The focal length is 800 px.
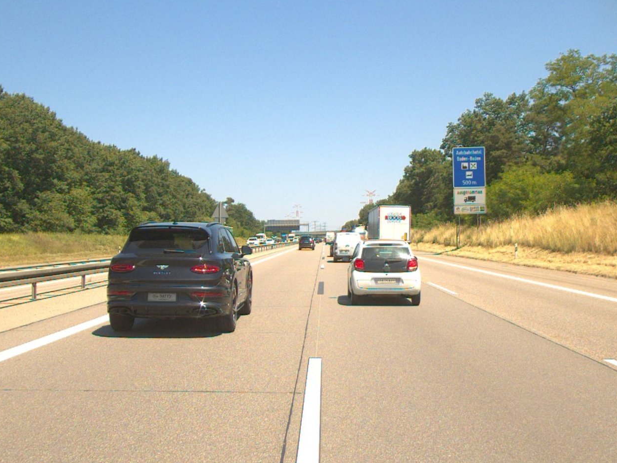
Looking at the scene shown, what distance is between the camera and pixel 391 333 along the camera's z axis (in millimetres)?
12540

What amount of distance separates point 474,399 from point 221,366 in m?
3.09

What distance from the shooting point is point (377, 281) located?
16910 millimetres

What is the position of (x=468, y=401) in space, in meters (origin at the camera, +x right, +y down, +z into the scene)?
(1.47, 1.49, 7.37)

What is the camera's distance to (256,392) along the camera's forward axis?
7.89 meters

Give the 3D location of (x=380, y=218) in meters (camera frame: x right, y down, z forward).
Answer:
(5.63, -0.98, 62.80)

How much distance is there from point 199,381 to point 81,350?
303 centimetres

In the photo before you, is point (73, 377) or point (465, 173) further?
point (465, 173)

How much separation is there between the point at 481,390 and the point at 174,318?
13.4ft

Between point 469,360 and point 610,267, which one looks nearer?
point 469,360

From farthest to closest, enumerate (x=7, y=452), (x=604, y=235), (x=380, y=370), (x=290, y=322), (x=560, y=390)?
1. (x=604, y=235)
2. (x=290, y=322)
3. (x=380, y=370)
4. (x=560, y=390)
5. (x=7, y=452)

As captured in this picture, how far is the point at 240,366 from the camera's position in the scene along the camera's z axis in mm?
9279

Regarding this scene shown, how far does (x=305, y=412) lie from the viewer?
6980 millimetres

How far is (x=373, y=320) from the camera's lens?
1446cm

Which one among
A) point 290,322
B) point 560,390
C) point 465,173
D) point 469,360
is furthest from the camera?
point 465,173

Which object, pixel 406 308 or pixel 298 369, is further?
pixel 406 308

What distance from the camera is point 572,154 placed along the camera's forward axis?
66132 millimetres

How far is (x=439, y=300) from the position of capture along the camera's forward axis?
745 inches

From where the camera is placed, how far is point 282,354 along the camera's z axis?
33.5 ft

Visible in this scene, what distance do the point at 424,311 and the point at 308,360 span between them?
6.61 meters

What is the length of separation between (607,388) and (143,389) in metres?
4.60

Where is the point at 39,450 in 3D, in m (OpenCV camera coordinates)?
(-1.91, 1.48, 5.69)

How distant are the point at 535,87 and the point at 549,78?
7.18ft
